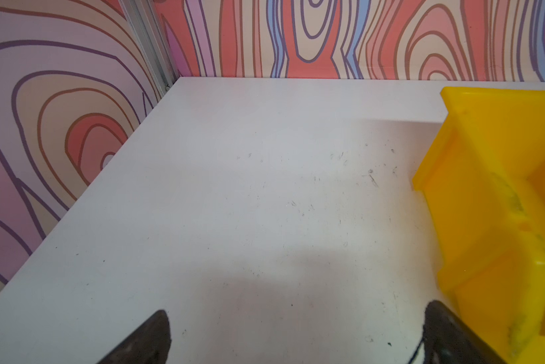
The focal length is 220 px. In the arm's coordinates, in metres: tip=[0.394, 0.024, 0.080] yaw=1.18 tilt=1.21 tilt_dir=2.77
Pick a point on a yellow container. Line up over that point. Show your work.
Yellow container: at (517, 280)
Where the gripper would land: (281, 357)
Offset right in the picture: about 0.110 m
Offset up in the picture: about 0.016 m
Picture right, in the arm's axes = (cos(yaw), sin(yaw)) = (cos(1.18), sin(1.18)) = (0.381, 0.925)
Picture up, in the arm's axes = (-sin(yaw), cos(yaw)) = (-0.925, 0.381)
Move = offset right * picture right + offset up * picture up = 0.110 * (0.381, 0.925) + 0.016 * (-0.925, 0.381) = (0.027, 0.108) m
New position = tip + move = (0.394, 0.024) + (0.027, 0.108) = (0.421, 0.132) m
Length of the move = sqrt(0.027^2 + 0.108^2) = 0.111 m
Already lined up (within 0.02 m)? 0.111 >= 0.02, so no
